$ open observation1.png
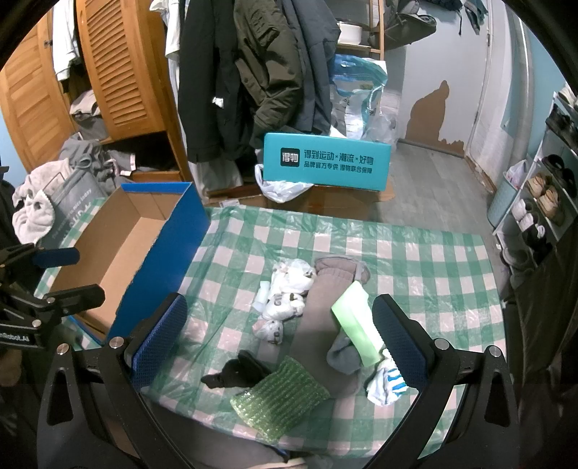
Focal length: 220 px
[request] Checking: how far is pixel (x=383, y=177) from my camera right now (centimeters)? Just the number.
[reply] 55.1
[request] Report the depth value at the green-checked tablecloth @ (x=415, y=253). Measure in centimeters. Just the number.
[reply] 36.7
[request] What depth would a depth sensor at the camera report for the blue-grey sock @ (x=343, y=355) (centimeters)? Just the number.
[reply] 22.1
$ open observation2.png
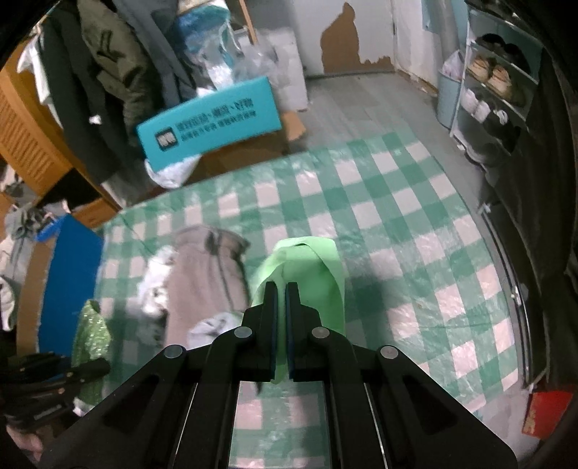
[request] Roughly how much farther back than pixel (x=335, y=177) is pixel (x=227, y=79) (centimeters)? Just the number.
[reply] 12.7
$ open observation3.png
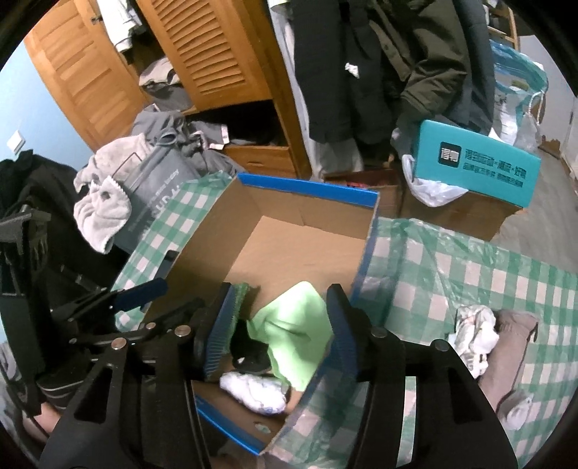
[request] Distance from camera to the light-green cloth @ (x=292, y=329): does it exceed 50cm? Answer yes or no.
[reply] No.
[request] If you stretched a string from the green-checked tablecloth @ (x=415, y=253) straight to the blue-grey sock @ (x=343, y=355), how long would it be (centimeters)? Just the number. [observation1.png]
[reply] 25.8
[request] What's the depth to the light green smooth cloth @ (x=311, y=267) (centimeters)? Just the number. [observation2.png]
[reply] 13.5
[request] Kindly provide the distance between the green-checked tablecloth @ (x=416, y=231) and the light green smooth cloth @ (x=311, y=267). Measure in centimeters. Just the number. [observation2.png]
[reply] 17.7
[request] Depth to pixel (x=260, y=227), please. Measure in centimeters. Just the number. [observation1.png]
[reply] 42.7
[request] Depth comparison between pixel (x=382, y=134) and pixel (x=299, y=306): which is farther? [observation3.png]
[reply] pixel (x=382, y=134)
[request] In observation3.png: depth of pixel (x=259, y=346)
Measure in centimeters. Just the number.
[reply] 26.6
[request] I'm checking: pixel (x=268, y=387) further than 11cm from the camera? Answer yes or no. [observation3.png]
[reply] Yes.
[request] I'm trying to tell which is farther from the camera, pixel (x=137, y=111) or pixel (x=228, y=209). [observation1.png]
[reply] pixel (x=137, y=111)
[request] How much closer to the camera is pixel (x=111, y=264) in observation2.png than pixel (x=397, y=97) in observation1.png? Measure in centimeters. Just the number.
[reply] 52.0
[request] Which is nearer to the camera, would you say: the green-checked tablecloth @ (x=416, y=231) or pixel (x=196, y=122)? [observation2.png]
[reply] green-checked tablecloth @ (x=416, y=231)
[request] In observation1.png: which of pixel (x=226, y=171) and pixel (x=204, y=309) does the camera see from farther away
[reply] pixel (x=226, y=171)
